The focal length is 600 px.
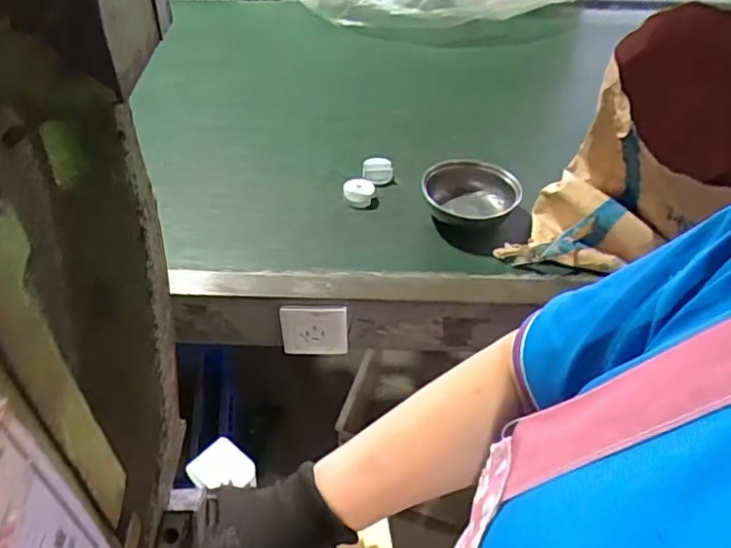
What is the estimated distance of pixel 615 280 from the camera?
1.155 ft

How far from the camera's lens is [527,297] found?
783 millimetres

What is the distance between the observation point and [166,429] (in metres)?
0.204

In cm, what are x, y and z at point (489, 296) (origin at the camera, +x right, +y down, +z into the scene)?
(15.9, 3.0, 78.2)

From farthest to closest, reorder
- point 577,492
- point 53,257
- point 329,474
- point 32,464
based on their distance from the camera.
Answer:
1. point 329,474
2. point 577,492
3. point 53,257
4. point 32,464

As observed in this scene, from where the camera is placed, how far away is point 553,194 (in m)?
0.865

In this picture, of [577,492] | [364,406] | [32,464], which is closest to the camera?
[32,464]

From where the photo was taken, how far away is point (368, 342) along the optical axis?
83.8 centimetres

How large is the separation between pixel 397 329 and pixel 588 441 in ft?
1.915

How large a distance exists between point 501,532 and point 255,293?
589mm

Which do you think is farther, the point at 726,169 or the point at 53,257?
the point at 726,169

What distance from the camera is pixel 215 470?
42.6 cm

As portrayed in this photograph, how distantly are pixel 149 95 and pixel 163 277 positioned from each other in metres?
0.899

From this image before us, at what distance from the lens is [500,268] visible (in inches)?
32.74

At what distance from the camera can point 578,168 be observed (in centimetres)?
90.5

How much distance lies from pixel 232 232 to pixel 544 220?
0.458 meters

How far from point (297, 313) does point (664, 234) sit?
490 mm

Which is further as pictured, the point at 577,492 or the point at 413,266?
the point at 413,266

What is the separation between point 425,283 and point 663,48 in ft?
1.327

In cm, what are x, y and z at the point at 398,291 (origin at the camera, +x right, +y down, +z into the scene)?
(4.3, 2.2, 79.2)

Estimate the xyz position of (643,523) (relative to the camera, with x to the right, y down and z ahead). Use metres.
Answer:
(0.092, 0.083, 0.203)

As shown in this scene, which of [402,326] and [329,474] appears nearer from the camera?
[329,474]

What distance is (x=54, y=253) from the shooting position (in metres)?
0.183
